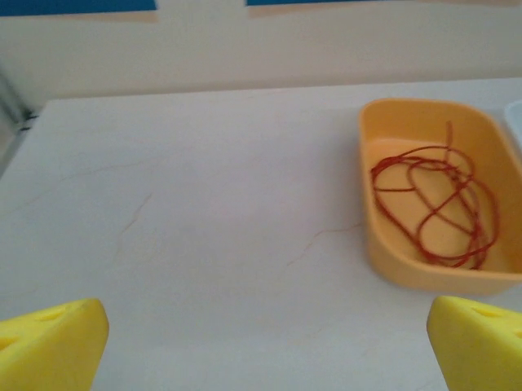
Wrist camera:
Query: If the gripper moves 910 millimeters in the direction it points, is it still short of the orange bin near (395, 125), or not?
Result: nope
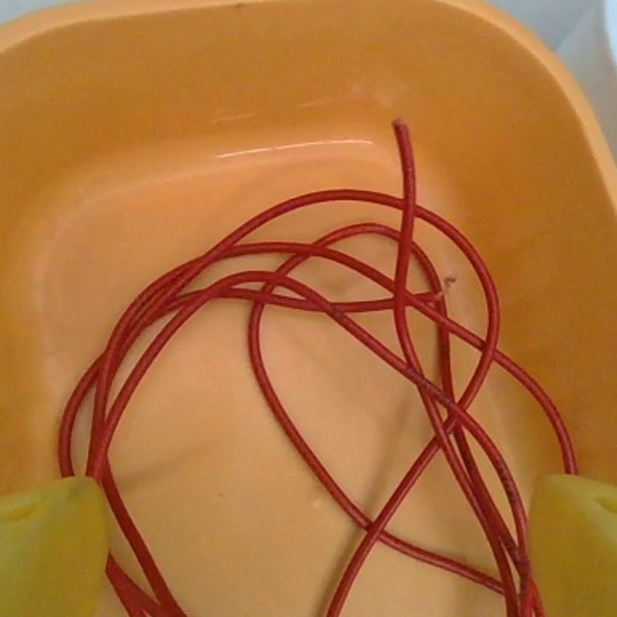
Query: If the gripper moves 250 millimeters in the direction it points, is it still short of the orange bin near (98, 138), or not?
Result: nope
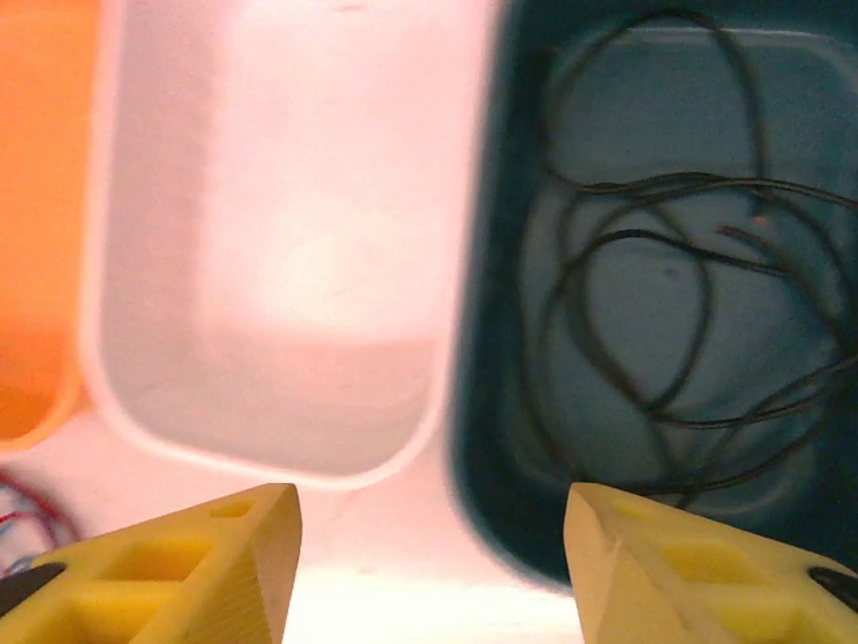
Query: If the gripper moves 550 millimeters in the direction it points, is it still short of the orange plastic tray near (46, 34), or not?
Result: nope
